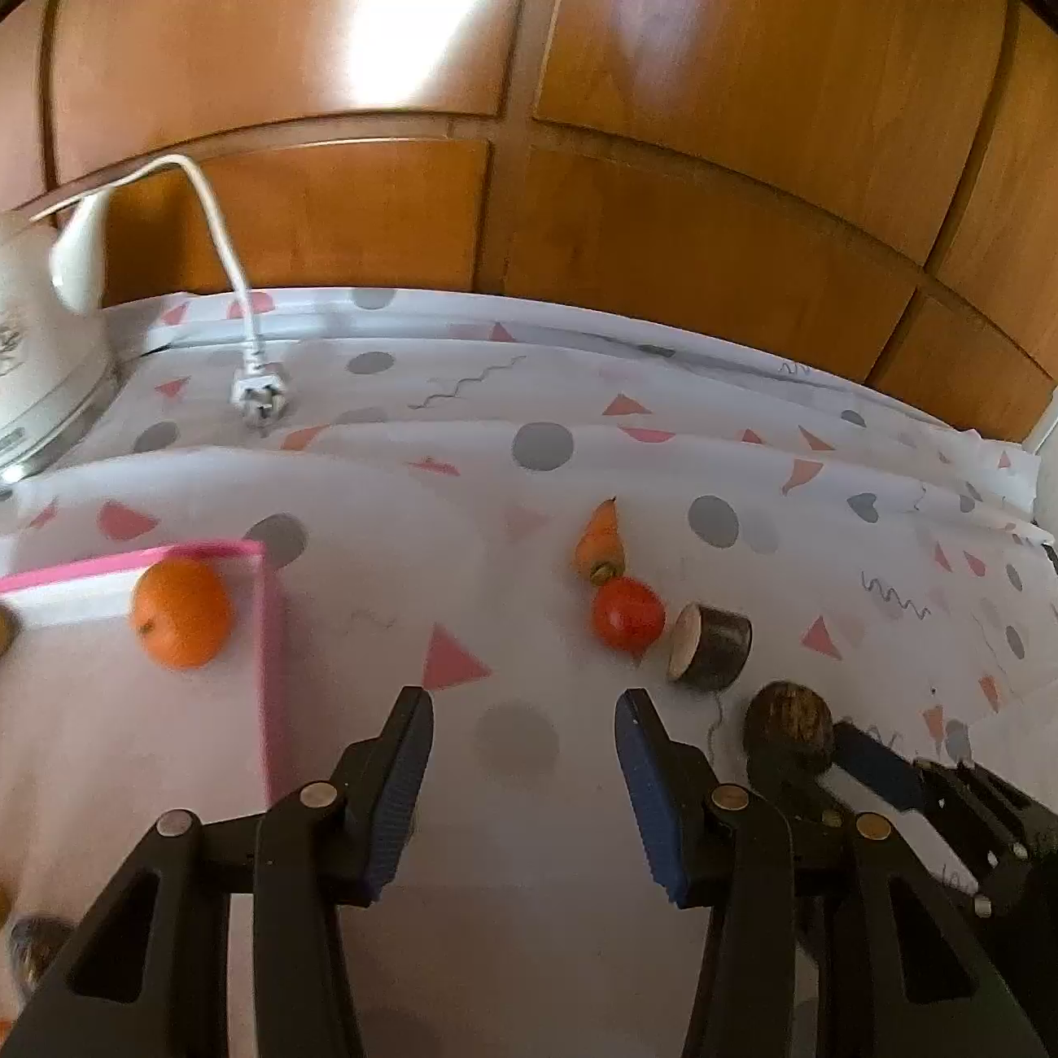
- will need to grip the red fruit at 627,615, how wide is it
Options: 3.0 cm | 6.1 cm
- 3.0 cm
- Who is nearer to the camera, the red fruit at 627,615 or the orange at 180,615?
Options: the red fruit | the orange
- the orange
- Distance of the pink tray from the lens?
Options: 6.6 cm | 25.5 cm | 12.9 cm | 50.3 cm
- 12.9 cm
